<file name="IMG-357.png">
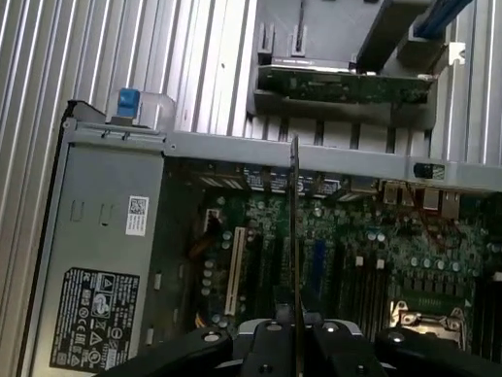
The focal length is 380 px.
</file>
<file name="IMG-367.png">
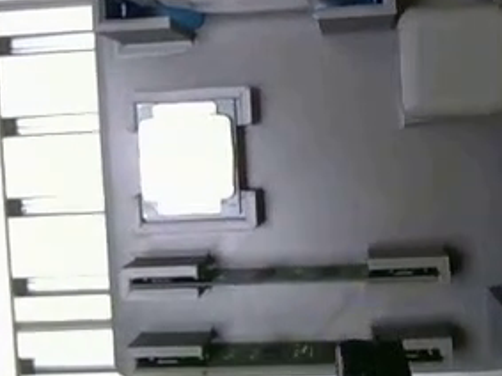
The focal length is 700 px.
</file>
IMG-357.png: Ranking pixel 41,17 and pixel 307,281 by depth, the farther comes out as pixel 41,17.
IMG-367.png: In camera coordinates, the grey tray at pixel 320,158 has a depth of 32.0 cm.
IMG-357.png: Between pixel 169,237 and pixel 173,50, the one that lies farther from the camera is pixel 173,50.
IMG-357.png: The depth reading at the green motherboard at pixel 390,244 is 38.3 cm.
